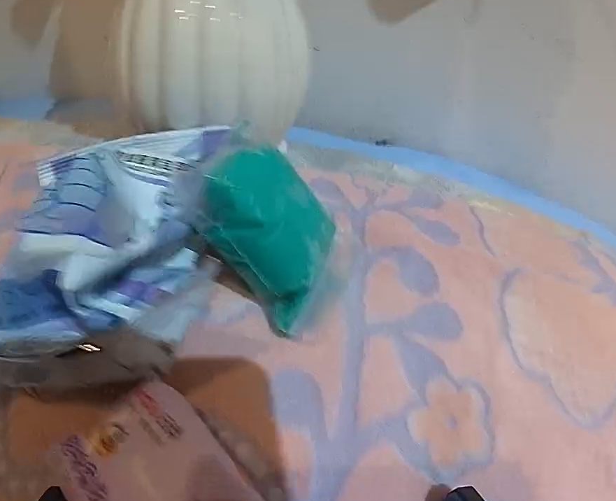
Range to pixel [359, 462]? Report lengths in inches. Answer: 4.2 in
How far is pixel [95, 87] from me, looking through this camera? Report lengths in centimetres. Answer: 29.9 cm
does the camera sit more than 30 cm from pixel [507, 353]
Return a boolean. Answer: False
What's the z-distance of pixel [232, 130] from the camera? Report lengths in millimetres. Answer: 169 mm
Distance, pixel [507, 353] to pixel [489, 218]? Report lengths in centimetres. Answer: 7.6 cm
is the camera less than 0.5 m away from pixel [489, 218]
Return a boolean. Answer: True
